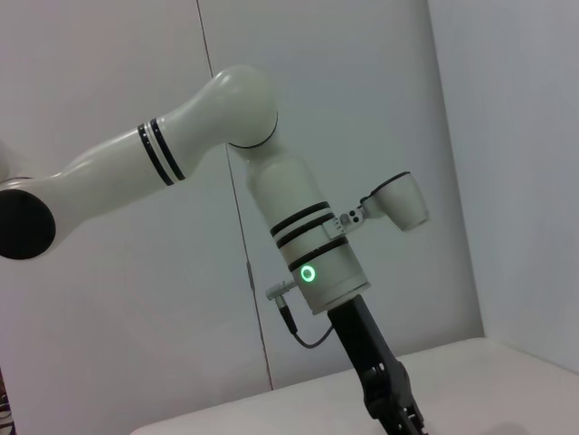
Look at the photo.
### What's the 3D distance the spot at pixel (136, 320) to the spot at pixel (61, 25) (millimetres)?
458 mm

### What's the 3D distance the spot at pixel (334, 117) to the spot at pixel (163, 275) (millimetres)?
371 mm

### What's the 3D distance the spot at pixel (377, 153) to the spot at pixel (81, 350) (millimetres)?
557 mm

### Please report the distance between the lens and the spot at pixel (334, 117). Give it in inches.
35.0 in

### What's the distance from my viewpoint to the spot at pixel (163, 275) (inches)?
33.7 in

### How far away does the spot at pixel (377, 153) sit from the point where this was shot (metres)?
0.900 m

